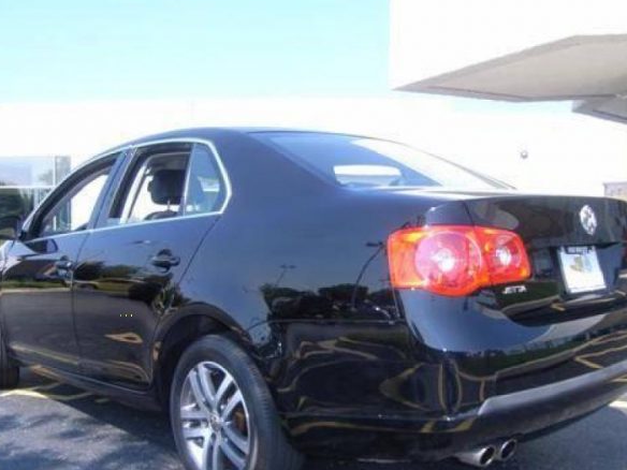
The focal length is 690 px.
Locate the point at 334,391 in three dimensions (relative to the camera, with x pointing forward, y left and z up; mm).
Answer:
(2532, -77, -575)

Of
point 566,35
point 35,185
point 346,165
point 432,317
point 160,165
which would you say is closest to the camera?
point 432,317

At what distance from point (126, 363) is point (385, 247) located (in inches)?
65.9

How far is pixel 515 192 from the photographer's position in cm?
281

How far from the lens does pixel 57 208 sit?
4611 mm

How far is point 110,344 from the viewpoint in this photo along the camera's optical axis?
11.7 feet

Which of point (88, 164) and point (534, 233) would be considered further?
point (88, 164)

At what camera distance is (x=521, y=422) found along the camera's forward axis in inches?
94.7

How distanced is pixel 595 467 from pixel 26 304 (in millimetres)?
3380

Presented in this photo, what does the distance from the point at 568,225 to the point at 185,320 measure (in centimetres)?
169

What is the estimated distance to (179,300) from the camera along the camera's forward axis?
307 cm

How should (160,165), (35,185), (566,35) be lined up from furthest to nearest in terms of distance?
1. (35,185)
2. (566,35)
3. (160,165)

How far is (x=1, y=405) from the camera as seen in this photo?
466 centimetres

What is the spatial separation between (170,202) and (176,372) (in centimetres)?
90

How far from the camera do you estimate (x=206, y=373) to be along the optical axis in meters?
3.04

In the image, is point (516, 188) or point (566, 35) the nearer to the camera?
point (516, 188)

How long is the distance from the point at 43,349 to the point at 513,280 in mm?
2948

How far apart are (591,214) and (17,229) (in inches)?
144

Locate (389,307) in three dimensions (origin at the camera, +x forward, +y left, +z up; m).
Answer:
(2.41, -0.27, -0.25)

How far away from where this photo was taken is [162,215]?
355 cm

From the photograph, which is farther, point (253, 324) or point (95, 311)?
point (95, 311)

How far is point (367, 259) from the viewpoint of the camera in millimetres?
2497

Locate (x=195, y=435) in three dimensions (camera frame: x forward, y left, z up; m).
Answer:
(3.12, 0.53, -0.91)
